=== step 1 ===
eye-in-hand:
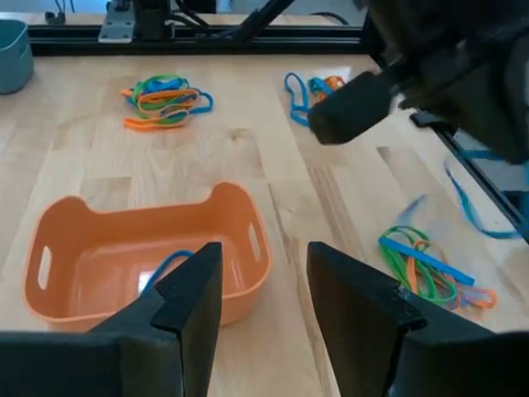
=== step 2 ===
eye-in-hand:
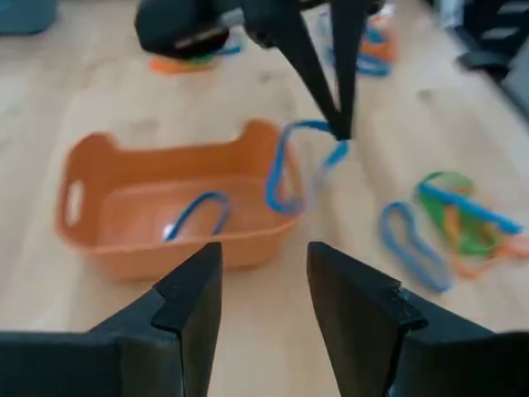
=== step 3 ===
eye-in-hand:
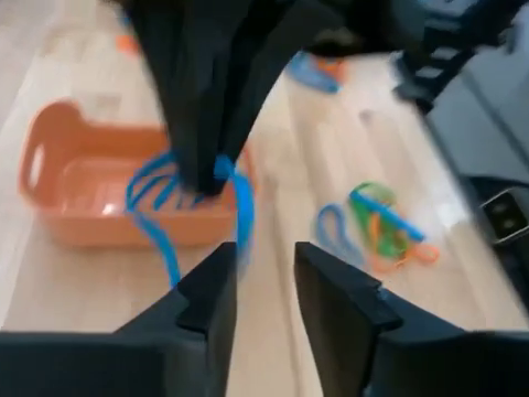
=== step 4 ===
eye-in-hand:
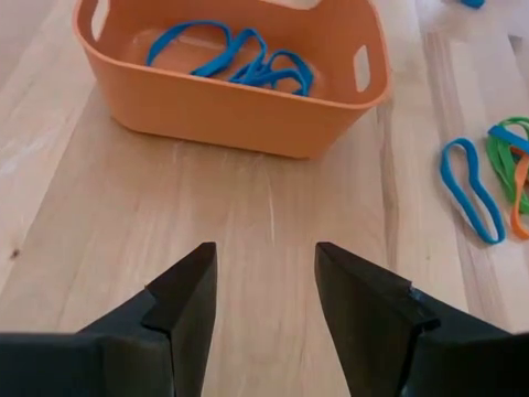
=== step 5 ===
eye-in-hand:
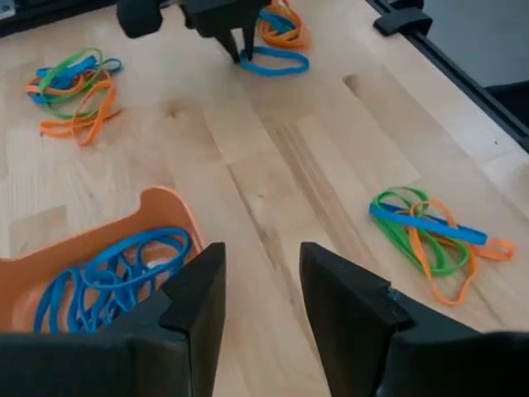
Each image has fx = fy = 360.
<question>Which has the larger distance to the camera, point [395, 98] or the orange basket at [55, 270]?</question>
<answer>Point [395, 98].</answer>
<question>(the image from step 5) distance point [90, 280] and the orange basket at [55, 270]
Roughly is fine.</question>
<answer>3 cm.</answer>
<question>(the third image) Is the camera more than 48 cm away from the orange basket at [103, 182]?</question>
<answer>No.</answer>
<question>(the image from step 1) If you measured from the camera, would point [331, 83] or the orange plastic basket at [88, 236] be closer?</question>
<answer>The orange plastic basket at [88, 236].</answer>
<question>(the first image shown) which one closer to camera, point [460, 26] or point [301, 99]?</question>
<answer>Point [460, 26].</answer>
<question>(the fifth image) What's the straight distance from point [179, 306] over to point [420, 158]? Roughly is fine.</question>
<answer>29 cm.</answer>
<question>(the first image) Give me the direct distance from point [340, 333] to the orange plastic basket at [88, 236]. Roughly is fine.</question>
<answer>25 cm.</answer>
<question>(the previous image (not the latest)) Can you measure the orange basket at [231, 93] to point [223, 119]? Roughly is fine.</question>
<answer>2 cm.</answer>
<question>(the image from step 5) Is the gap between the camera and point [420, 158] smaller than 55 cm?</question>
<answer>Yes.</answer>
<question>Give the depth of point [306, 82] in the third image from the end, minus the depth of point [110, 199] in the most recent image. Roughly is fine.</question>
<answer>17 cm.</answer>
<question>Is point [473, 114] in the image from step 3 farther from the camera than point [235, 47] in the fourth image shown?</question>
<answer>Yes.</answer>
